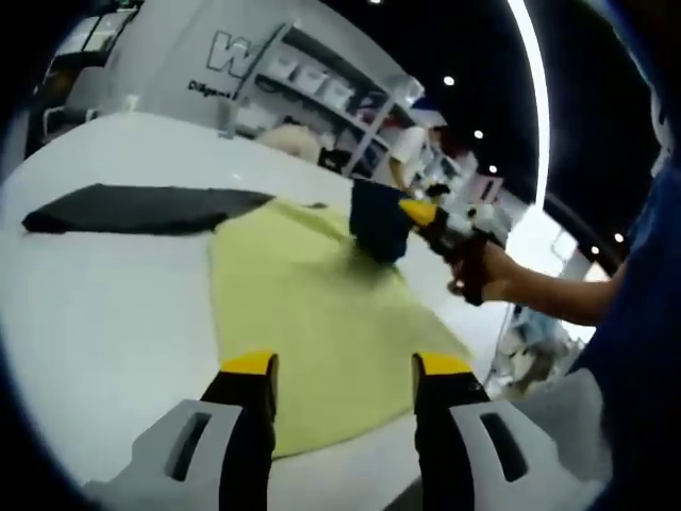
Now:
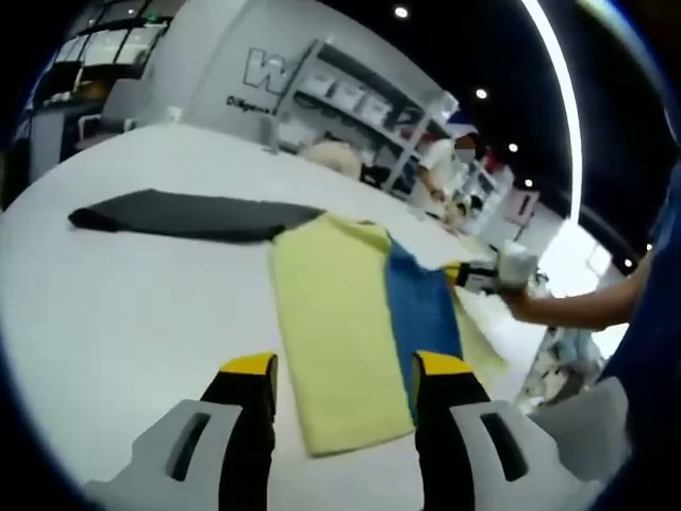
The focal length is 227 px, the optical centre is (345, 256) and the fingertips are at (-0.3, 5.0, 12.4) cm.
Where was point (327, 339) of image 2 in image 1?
[266, 333]
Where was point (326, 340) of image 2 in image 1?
[264, 334]
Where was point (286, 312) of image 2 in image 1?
[222, 306]
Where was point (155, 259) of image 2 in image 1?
[99, 258]
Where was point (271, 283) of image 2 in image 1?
[209, 276]
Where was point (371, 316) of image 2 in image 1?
[317, 308]
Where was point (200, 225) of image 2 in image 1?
[143, 218]
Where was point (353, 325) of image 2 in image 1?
[296, 318]
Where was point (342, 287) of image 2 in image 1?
[285, 278]
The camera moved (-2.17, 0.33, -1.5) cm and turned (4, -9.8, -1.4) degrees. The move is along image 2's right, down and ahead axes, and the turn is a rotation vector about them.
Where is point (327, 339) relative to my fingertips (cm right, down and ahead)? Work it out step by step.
Same point in image 1: (266, 333)
Lens distortion: too large to triangulate
Depth by eye ≈ 20.1 cm
Right of the camera ≈ -1.7 cm
Down from the camera ≈ 7.7 cm
Offset = (right, down, depth) - fingertips = (-1.7, 7.7, 20.1) - (-0.3, 5.0, 12.4) = (-1.4, 2.7, 7.7) cm
Would closing now pinch that exact spot? no
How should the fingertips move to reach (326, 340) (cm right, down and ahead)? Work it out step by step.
Same point in image 1: (264, 334)
Lens distortion: too large to triangulate
Depth by eye ≈ 19.9 cm
Right of the camera ≈ -1.8 cm
Down from the camera ≈ 7.7 cm
Offset = (right, down, depth) - fingertips = (-1.8, 7.7, 19.9) - (-0.3, 5.0, 12.4) = (-1.5, 2.7, 7.5) cm
Would closing now pinch that exact spot? no
